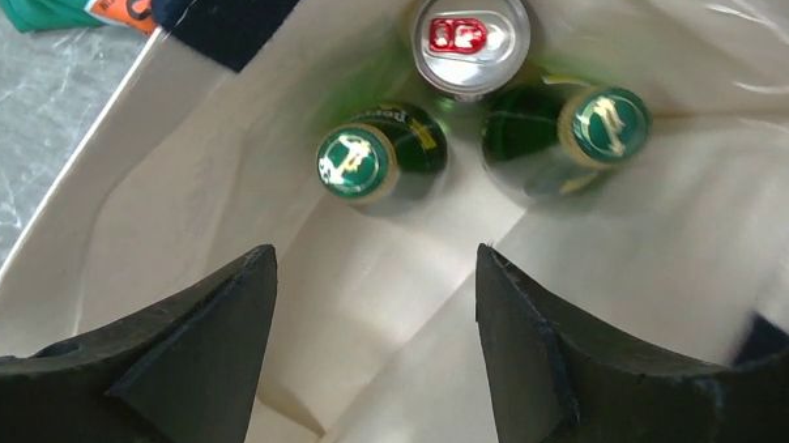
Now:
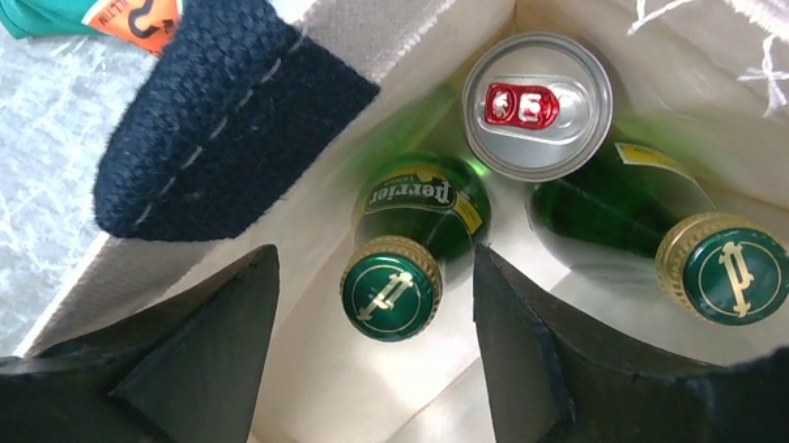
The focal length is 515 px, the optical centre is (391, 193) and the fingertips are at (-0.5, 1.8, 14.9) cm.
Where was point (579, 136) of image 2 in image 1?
[505, 57]
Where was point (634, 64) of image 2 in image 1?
out of view
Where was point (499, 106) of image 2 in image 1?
[440, 37]
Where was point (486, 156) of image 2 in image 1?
[432, 78]
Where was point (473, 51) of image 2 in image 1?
out of view
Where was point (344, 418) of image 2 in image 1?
[330, 365]
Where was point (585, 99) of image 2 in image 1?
[508, 27]
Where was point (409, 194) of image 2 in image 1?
[372, 115]
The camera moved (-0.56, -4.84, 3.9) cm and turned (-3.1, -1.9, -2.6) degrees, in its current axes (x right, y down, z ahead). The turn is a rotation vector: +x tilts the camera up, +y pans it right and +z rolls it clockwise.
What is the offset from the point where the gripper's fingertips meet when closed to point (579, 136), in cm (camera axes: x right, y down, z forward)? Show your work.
Match in image 1: (505, 57)
Lens distortion: small
Without the rotation = (505, 57) rotated by (3.1, 1.9, 2.6) degrees = (532, 31)
Parallax in y = 31 - 136 = -105 px
Pixels from centre = 31 - 193 = -162 px
Depth = (focal length * move down - pixels from centre * move ahead) / parallax = (515 * (-4.84) - (-162) * 3.9) / (-105) = (-2492.6 - (-631.8)) / (-105) = -1860.8 / (-105) = 17.7 cm
Right of the camera = (x - centre x) * depth / focal length = (579 - 391) * 17.7 / 515 = 6.5 cm
Down from the camera = (y - centre y) * depth / focal length = (136 - 193) * 17.7 / 515 = -2.0 cm
From the fingertips = (right, down, depth) - fingertips = (6.5, -2.0, 17.7) - (-0.5, 1.8, 14.9) = (7.0, -3.8, 2.8) cm
If I closed now, would that point be between the fingertips? no
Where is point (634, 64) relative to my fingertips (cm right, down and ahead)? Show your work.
Match in image 1: out of view, so can't triangulate
Depth by eye: about 15.7 cm
Right of the camera = (x - centre x) * depth / focal length = (634 - 391) * 15.7 / 515 = 7.4 cm
Down from the camera = (y - centre y) * depth / focal length = (64 - 193) * 15.7 / 515 = -3.9 cm
From the fingertips = (right, down, depth) - fingertips = (7.4, -3.9, 15.7) - (-0.5, 1.8, 14.9) = (7.9, -5.7, 0.8) cm
If I closed now, would that point be between the fingertips? no
